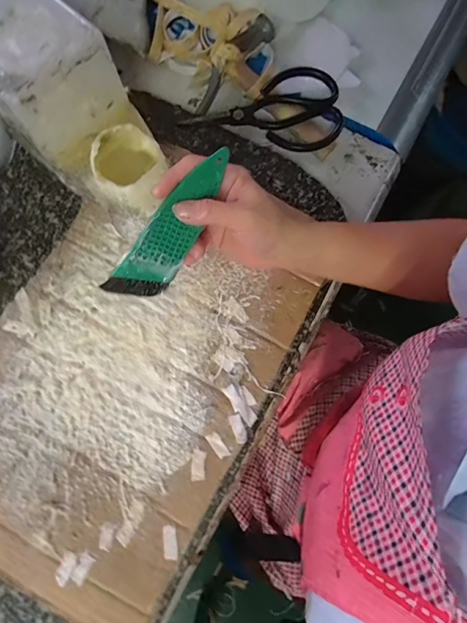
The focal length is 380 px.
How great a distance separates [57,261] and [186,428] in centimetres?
22.1

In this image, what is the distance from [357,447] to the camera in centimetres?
28.5

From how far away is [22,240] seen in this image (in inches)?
16.16

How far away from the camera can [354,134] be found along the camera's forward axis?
46.5cm

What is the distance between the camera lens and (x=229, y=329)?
0.381 meters

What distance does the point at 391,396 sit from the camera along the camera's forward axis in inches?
10.33

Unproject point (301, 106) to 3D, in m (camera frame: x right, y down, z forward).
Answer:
(0.080, -0.241, 0.444)

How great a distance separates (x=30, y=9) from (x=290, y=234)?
303 mm

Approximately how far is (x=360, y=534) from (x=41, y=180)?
45.5 cm

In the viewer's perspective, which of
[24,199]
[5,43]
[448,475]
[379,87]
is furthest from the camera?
[379,87]

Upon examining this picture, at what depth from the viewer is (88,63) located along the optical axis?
1.067ft

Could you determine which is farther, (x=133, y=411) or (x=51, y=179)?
(x=51, y=179)

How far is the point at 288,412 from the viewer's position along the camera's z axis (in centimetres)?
44.1

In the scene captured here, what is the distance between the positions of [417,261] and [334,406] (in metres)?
0.183

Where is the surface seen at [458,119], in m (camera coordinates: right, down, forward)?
(0.500, -0.425, 0.834)

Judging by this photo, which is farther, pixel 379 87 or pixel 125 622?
pixel 379 87

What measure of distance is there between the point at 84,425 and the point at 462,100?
38.43 inches

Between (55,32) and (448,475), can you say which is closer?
(448,475)

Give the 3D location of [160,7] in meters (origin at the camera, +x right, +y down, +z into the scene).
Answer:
(-0.084, -0.351, 0.433)

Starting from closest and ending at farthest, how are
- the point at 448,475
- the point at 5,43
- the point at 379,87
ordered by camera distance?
the point at 448,475
the point at 5,43
the point at 379,87

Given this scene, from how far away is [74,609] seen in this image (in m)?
0.323

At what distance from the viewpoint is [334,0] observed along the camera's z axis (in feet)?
1.575

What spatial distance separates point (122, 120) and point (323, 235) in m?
0.241
